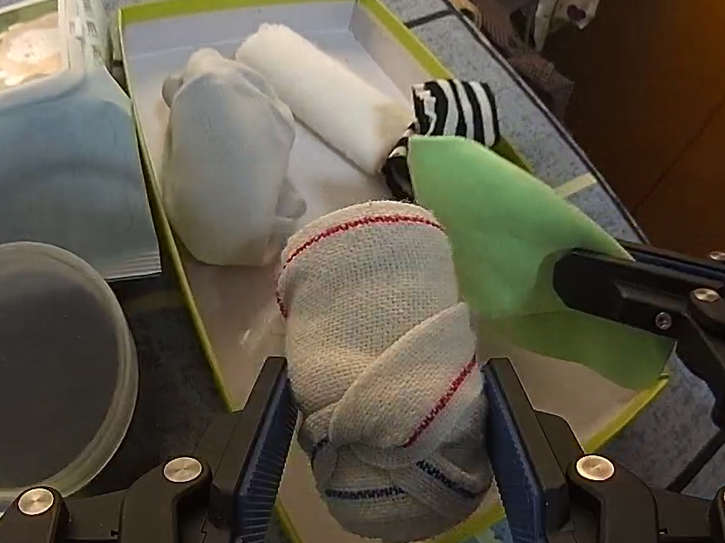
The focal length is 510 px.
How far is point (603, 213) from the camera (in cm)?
25.9
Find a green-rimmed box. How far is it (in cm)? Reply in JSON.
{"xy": [231, 301], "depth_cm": 17.9}
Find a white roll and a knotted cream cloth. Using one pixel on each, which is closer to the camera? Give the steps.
White roll: pixel (337, 103), depth ≈ 23.3 cm
Knotted cream cloth: pixel (378, 338), depth ≈ 10.4 cm
Depths: 10.4 < 23.3
Closer: knotted cream cloth
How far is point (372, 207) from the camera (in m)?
0.116
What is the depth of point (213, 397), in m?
0.163
